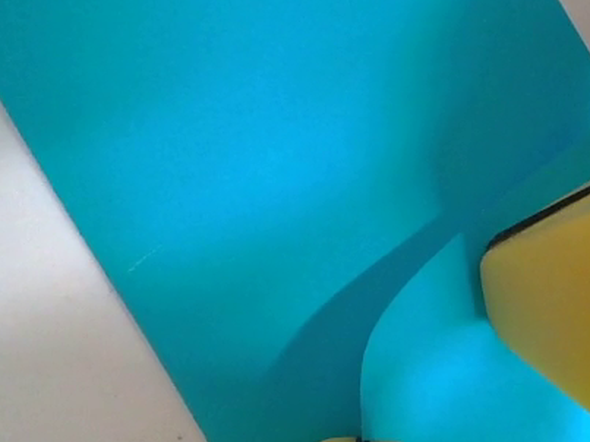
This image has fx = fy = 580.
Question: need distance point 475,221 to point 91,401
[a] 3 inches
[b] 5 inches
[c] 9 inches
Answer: [a]

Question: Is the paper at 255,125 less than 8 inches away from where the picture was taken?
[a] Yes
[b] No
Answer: [a]

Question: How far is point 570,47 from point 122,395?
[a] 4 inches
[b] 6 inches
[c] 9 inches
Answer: [a]

